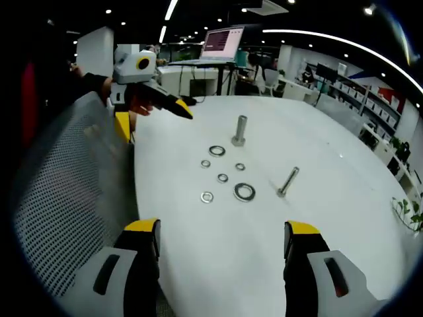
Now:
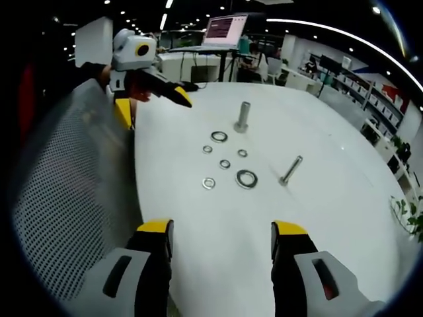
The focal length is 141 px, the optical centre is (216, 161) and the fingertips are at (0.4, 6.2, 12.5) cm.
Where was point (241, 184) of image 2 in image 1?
[238, 197]
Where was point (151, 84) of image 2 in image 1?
[152, 97]
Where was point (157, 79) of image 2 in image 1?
[158, 92]
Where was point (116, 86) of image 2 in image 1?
[116, 99]
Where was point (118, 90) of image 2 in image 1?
[118, 104]
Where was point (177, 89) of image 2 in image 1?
[178, 102]
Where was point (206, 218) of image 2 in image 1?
[205, 231]
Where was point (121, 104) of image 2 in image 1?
[120, 117]
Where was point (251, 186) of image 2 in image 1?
[249, 199]
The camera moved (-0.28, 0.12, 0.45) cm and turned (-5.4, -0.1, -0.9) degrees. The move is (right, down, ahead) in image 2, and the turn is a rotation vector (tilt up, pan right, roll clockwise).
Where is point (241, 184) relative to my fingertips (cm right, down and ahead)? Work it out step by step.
Match in image 1: (238, 197)
Lens distortion: small
Corrected for the turn = (238, 197) rotated by (5.4, 0.1, 0.9) degrees = (237, 183)
Disparity in x = 237 - 241 = -4 px, too small to triangulate
Depth by eye ≈ 20.6 cm
Right of the camera = (x - centre x) * depth / focal length = (241 - 216) * 20.6 / 141 = 3.7 cm
Down from the camera = (y - centre y) * depth / focal length = (184 - 161) * 20.6 / 141 = 3.4 cm
Offset = (right, down, depth) - fingertips = (3.7, 3.4, 20.6) - (0.4, 6.2, 12.5) = (3.3, -2.8, 8.1) cm
Is that point where the fingertips would close? no
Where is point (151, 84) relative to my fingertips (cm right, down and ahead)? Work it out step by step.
Match in image 1: (152, 97)
Lens distortion: too large to triangulate
Depth by eye ≈ 21.8 cm
Right of the camera ≈ -12.3 cm
Down from the camera ≈ -14.6 cm
Offset = (right, down, depth) - fingertips = (-12.3, -14.6, 21.8) - (0.4, 6.2, 12.5) = (-12.7, -20.8, 9.3) cm
Is that point where the fingertips would close? no
